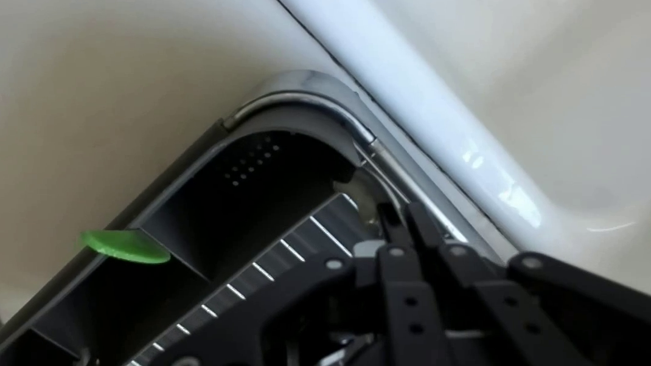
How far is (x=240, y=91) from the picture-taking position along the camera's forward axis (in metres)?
0.34

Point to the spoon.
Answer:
[362, 196]

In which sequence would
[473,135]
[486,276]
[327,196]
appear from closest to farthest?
1. [486,276]
2. [327,196]
3. [473,135]

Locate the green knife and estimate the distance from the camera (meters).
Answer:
(126, 247), 0.187 meters

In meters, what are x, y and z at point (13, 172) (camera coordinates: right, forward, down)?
(-0.263, 0.375, -0.008)

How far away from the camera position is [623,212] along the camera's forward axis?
379 mm

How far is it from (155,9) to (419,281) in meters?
0.30

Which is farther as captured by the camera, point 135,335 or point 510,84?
point 510,84

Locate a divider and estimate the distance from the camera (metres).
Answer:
[190,259], 0.232 metres

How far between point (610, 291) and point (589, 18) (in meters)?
0.28

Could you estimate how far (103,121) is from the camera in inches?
13.98

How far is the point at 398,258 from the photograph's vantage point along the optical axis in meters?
0.12

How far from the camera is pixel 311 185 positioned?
224 millimetres

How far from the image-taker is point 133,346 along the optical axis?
0.807 feet

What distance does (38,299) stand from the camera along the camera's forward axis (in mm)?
264

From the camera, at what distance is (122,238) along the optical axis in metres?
0.19

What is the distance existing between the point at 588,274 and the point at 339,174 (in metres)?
0.11

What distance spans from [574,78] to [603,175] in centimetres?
8.8

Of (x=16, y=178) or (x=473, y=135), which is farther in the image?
(x=16, y=178)

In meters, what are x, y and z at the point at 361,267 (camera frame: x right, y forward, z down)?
(0.010, 0.129, 0.024)
